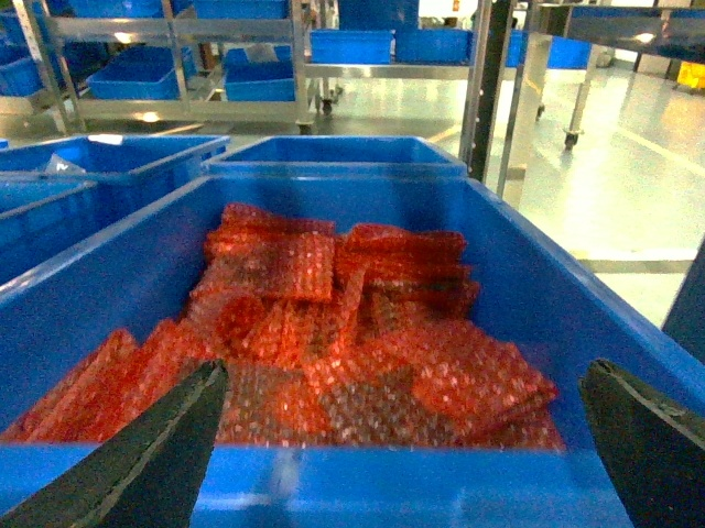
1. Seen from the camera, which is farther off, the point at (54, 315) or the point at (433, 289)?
the point at (433, 289)
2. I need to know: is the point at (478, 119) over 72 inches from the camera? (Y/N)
N
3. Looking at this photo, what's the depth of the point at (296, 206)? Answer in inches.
22.8 inches
